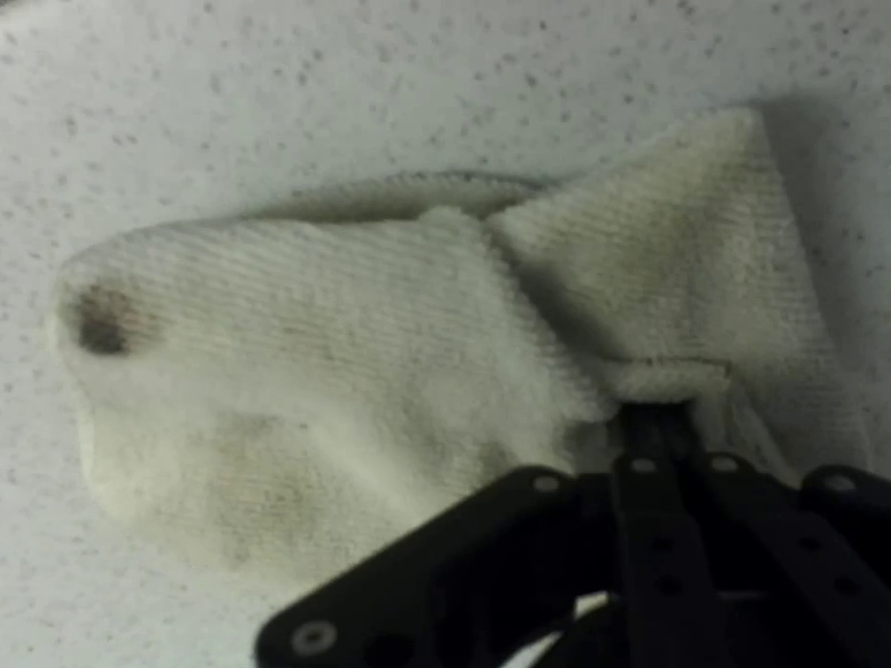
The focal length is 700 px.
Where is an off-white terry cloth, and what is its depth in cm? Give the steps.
Pixel: (329, 364)
Edge pixels: (80, 437), (809, 281)
Size in pixels = sqrt((809 - 80)^2 + (437 - 281)^2) = 746 px
Actual size: about 17.9 cm
Distance = focal length * actual size / size in pixels = 700 * 17.9 / 746 = 16.8 cm
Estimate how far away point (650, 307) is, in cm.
14.9
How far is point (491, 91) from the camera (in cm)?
14.6
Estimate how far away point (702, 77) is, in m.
0.142
